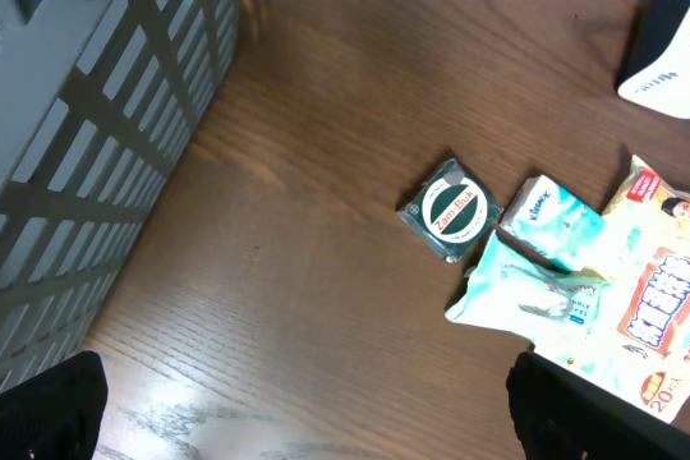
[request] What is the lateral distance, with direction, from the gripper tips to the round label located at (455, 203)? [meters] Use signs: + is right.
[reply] 0.126
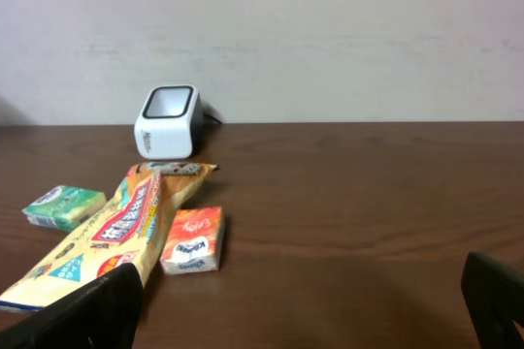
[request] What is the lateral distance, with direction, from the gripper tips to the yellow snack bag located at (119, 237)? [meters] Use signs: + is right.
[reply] -0.170
